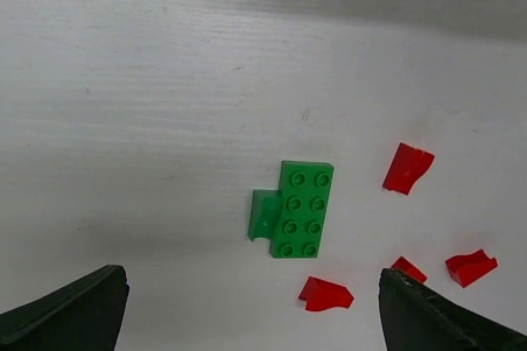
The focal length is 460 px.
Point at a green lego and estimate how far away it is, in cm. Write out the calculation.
Pixel: (289, 215)
Opposite edges: (283, 257), (296, 161)
Size in the image = √((296 − 283)² + (257 − 161)²) = 97 px
Real size ≈ 6.4 cm
Depth = focal length × real size / size in the image = 460 × 6.4 / 97 = 30.4 cm
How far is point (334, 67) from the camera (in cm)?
26.8
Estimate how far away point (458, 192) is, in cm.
32.9
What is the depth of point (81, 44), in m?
0.229
